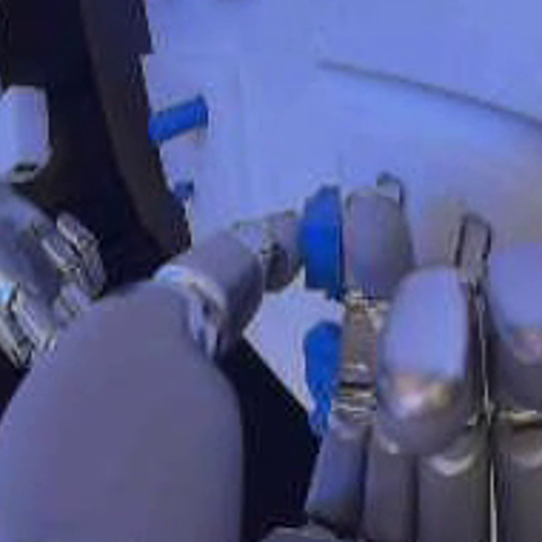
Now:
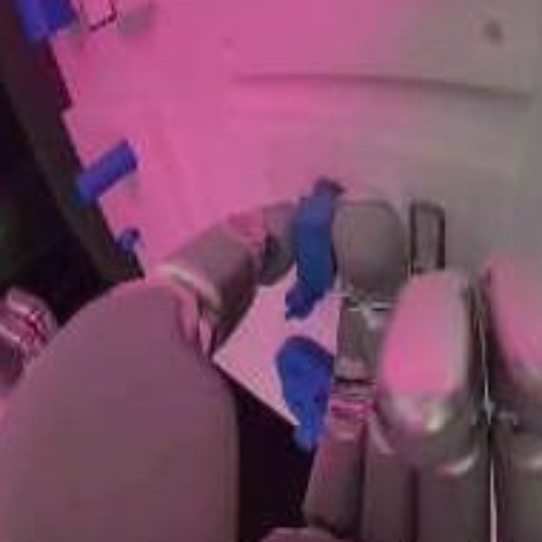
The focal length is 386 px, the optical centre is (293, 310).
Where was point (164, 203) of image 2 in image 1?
[226, 166]
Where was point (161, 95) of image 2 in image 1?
[246, 62]
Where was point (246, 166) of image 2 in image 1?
[317, 147]
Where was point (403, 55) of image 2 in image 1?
[482, 80]
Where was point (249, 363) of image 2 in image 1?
[278, 344]
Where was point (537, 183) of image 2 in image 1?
out of view
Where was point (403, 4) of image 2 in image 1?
[489, 36]
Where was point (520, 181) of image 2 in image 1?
out of view
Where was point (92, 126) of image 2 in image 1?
[169, 75]
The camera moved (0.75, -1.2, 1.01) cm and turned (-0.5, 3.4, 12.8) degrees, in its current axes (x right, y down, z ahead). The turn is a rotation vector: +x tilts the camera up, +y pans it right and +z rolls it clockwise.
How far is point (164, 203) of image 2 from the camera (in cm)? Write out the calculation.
Same point in image 1: (226, 166)
Lens distortion: too large to triangulate
Estimated depth ≈ 23.8 cm
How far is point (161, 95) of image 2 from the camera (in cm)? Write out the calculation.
Same point in image 1: (246, 62)
Lens distortion: too large to triangulate
Estimated depth ≈ 17.8 cm
